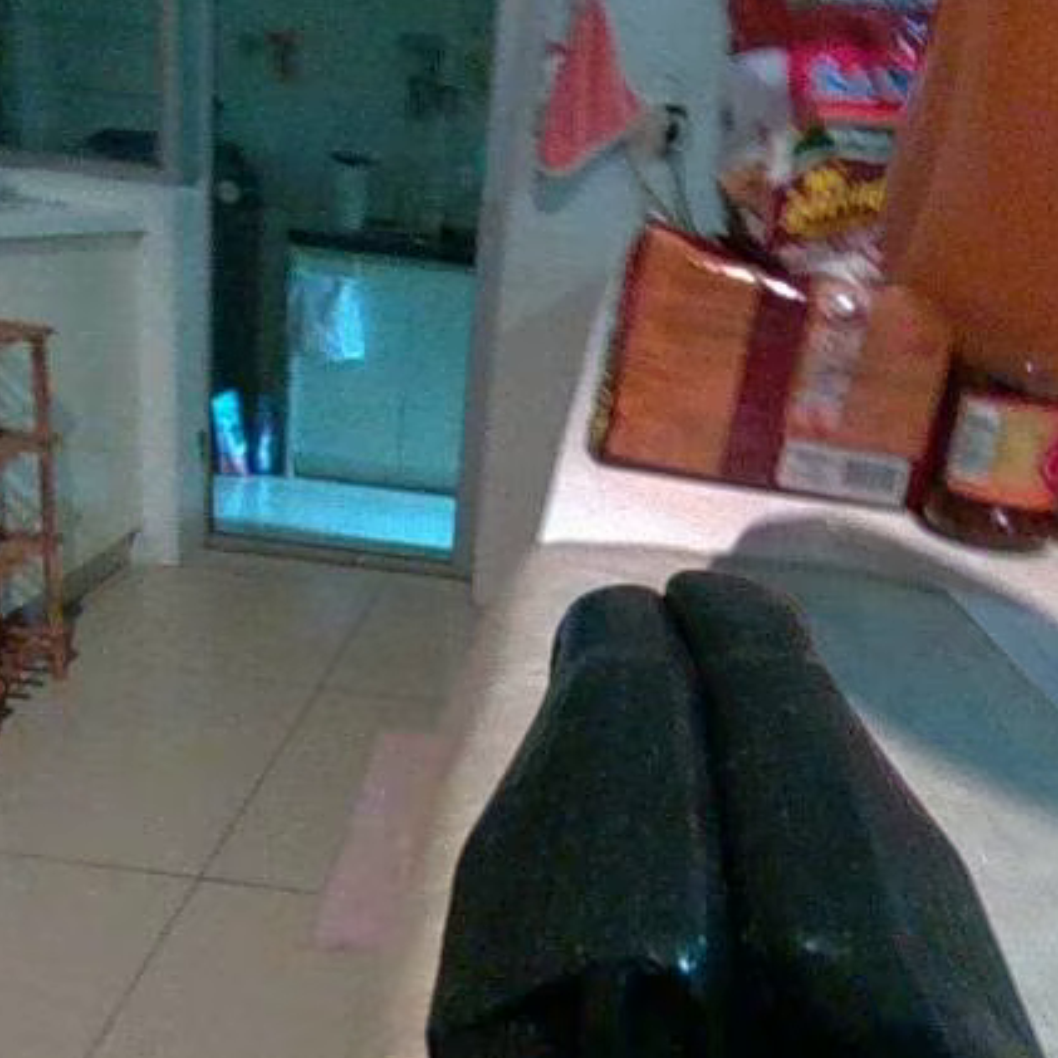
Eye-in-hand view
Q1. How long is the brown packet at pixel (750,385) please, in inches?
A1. 6.4 inches

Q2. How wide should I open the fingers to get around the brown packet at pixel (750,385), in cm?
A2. 10.3 centimetres

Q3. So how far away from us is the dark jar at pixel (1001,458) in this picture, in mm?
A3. 468 millimetres

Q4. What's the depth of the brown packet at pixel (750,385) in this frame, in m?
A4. 0.512 metres

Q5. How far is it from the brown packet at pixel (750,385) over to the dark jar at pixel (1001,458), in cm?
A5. 12.4 centimetres

